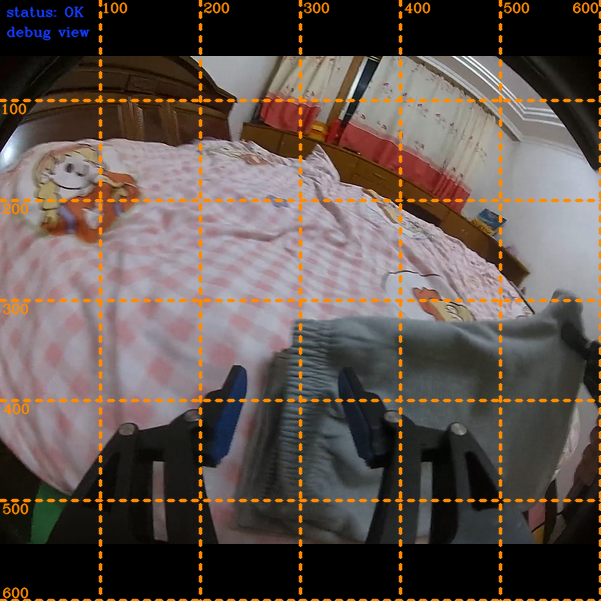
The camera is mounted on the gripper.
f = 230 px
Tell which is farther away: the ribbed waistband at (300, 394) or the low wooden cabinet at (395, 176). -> The low wooden cabinet is the farther one.
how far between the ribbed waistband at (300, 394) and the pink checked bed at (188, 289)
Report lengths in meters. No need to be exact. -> Somewhere around 0.13 meters.
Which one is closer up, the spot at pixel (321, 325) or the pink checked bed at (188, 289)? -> It looks like the spot at pixel (321, 325) is nearer.
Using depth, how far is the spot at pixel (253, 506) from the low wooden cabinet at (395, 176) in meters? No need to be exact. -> Looks like 2.48 meters.
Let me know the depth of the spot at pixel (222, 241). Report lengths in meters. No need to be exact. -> Roughly 0.29 meters.
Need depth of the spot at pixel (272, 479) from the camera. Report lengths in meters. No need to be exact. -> Maybe 0.11 meters.
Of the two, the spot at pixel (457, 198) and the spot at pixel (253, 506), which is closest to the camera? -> The spot at pixel (253, 506) is closer to the camera.
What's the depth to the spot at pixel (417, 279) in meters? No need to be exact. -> About 0.43 meters from the camera.
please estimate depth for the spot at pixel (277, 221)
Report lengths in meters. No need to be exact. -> Its depth is about 0.39 meters.
